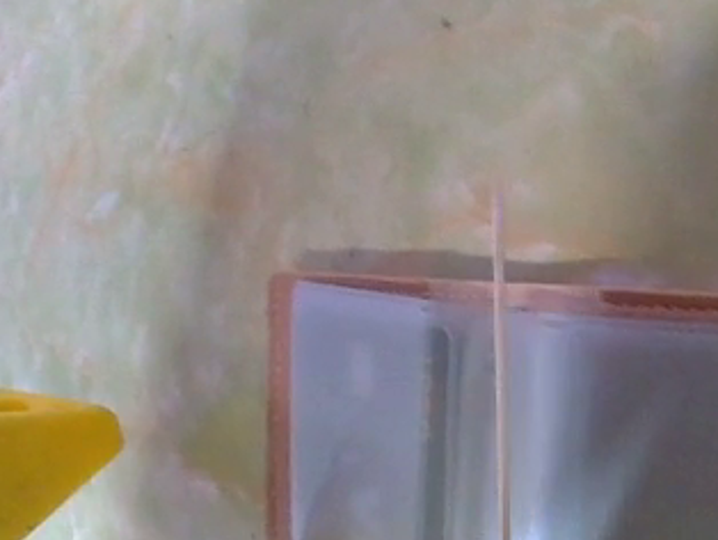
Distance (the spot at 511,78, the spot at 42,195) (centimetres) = 27
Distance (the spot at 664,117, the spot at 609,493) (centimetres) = 6
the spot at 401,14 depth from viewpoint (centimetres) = 20
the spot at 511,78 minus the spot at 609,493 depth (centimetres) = 3
